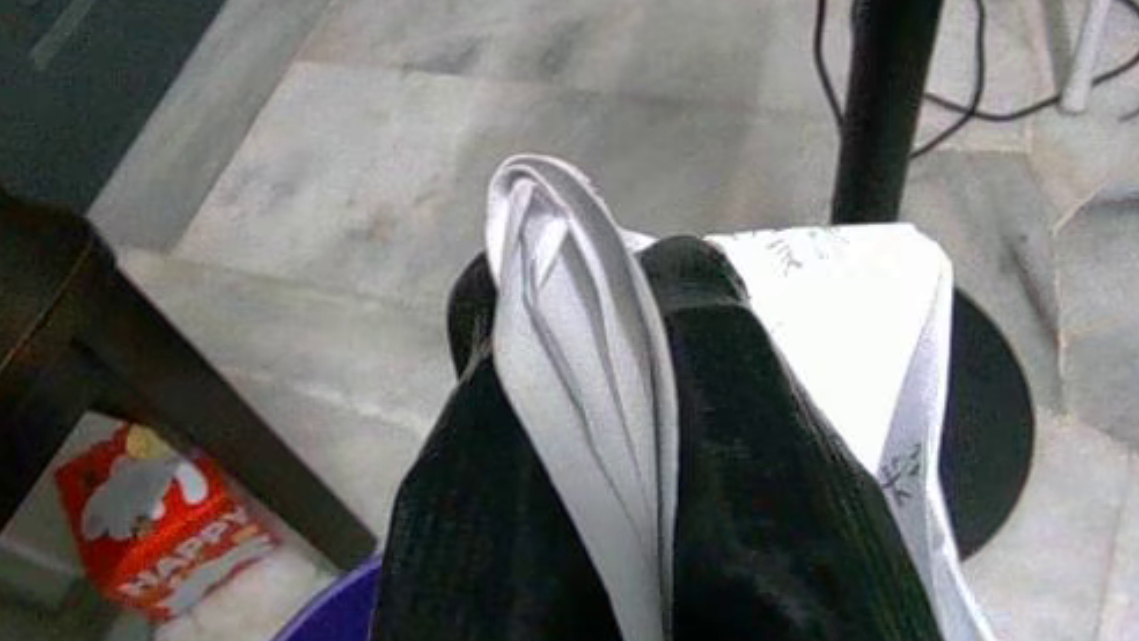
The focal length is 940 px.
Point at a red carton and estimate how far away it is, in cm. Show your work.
Position in the image: (163, 531)
Edge pixels: (99, 441), (205, 591)
Apparent size = sqrt((205 - 99)^2 + (591 - 441)^2) = 184 px
Physical size ≈ 14.2 cm
Distance = focal length * physical size / apparent size = 940 * 14.2 / 184 = 72.5 cm
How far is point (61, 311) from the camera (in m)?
0.384
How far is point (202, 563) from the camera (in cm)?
71.4
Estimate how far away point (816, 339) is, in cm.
10.5
